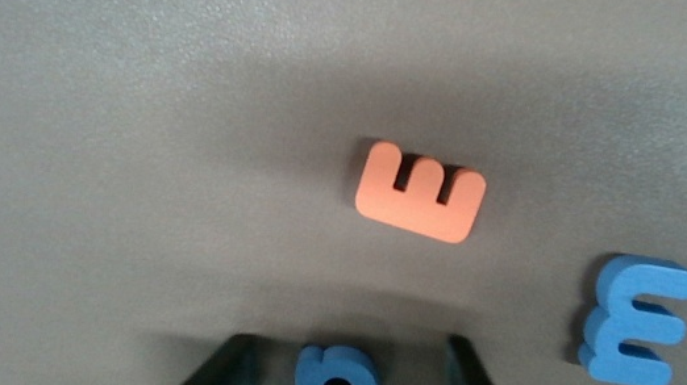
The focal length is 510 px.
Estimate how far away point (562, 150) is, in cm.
14.0
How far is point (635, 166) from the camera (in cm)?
14.1
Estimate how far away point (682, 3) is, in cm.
13.2
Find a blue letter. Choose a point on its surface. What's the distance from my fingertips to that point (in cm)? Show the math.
Where the fingertips would meet: at (348, 372), depth ≈ 16.4 cm
Blue letter: at (636, 321), depth ≈ 14.2 cm
Forward = object depth - fingertip depth = 14.2 - 16.4 = -2.2 cm
Right of the fingertips ≈ 8.2 cm
Down from the fingertips ≈ -2.3 cm
Total distance = √(forward² + right² + down²) = √((-2.2)² + 8.2² + (-2.3)²) = 8.8 cm
